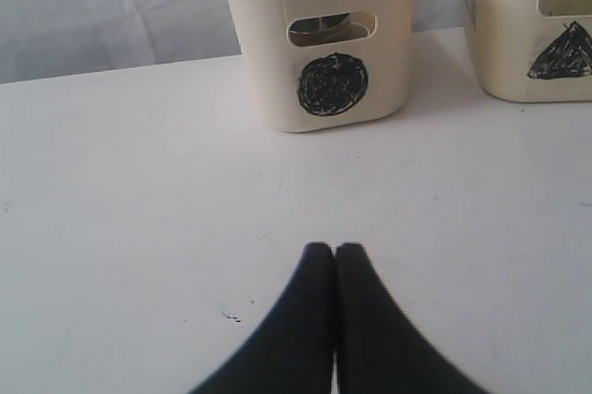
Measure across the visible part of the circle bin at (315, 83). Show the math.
Real span ≈ 15.8 cm
Opposite edges: (238, 40), (411, 16)
Apparent span = √((411 - 238)² + (40 - 16)²) = 175 px
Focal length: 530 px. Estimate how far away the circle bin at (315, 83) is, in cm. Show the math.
Distance from the camera = focal length · real span / apparent span = 530 · 15.8 / 175 = 47.9 cm
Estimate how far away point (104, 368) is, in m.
0.313
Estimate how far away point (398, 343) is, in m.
0.077
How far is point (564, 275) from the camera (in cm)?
34.3
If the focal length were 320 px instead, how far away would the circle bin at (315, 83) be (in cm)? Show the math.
Distance from the camera = focal length · real span / apparent span = 320 · 15.8 / 175 = 28.9 cm
